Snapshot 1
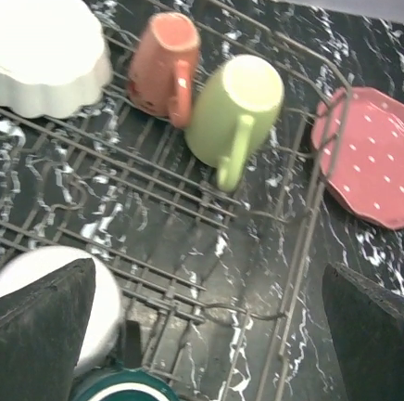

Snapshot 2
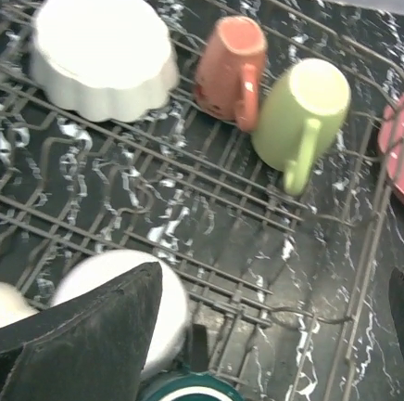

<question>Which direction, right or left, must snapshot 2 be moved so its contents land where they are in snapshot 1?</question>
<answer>left</answer>
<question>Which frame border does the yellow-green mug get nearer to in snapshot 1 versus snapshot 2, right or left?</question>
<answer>left</answer>
